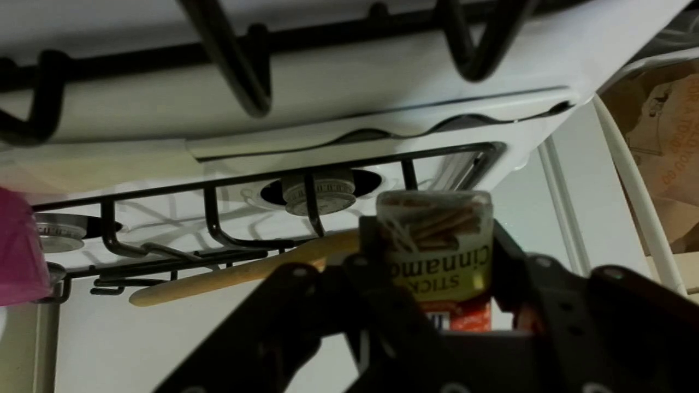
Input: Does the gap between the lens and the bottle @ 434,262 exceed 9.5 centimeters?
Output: yep
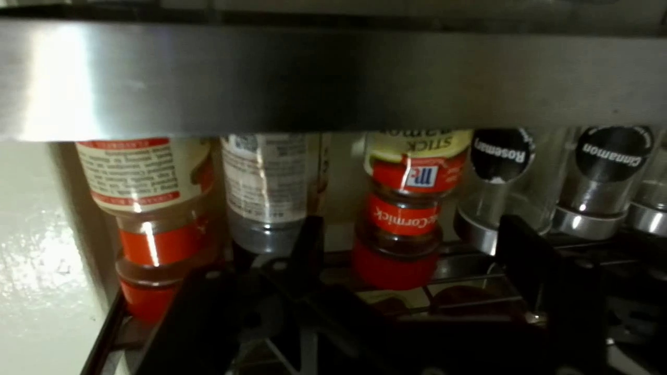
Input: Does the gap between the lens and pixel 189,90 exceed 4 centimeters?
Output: yep
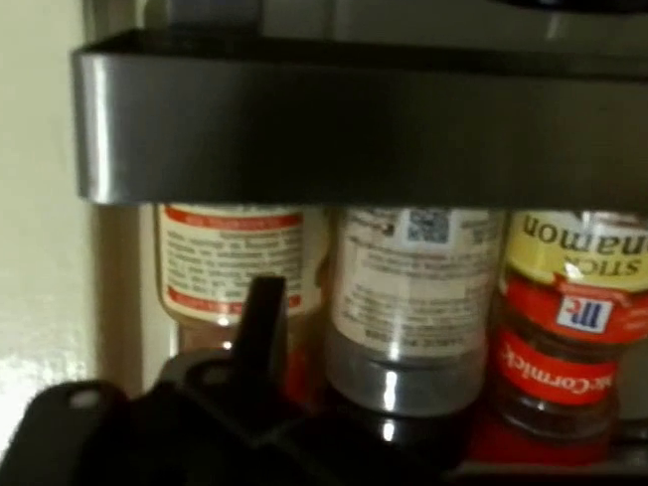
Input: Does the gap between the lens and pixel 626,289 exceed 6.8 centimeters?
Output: yep
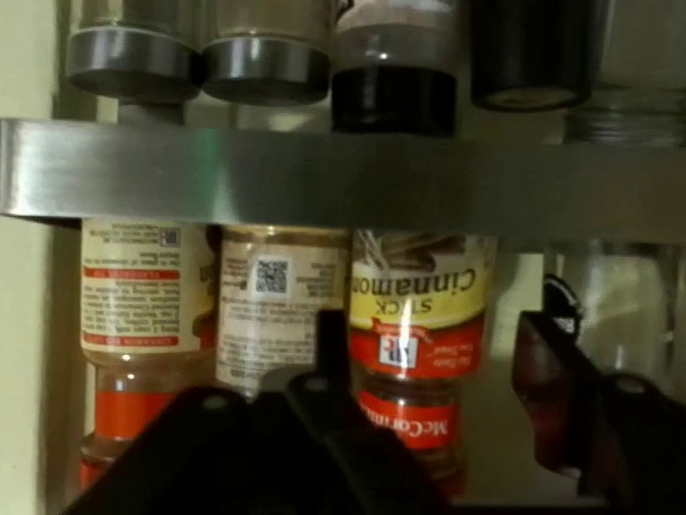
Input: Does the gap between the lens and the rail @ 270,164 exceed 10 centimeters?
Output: yep
